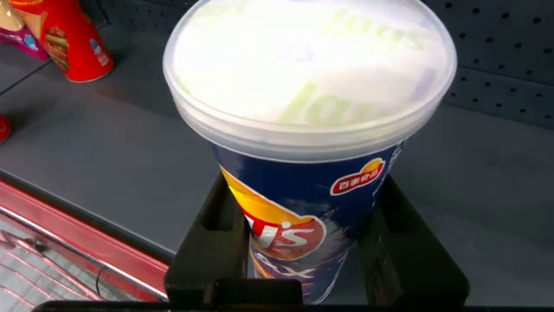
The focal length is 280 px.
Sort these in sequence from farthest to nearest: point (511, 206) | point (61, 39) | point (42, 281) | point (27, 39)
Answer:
1. point (42, 281)
2. point (27, 39)
3. point (61, 39)
4. point (511, 206)

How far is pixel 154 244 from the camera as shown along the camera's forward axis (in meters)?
0.250

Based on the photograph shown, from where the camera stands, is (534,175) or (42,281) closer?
(534,175)

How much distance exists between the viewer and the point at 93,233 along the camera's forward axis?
263 mm

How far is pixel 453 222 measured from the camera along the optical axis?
0.263 metres

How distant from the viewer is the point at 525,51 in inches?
11.26

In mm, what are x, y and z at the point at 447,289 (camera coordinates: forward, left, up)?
(63, -38, -29)

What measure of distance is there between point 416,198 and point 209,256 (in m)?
0.256

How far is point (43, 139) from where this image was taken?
32.7 centimetres

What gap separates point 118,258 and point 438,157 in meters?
0.338

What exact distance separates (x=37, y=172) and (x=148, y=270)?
0.563 ft

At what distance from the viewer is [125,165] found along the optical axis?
0.304 m

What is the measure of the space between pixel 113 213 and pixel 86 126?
0.451 ft

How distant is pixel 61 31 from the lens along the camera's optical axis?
32.9 cm

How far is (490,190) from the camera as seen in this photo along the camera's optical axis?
284mm

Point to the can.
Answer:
(312, 104)

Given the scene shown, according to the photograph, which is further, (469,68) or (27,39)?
(27,39)

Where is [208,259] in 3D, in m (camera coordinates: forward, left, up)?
(0.072, 0.017, -0.026)
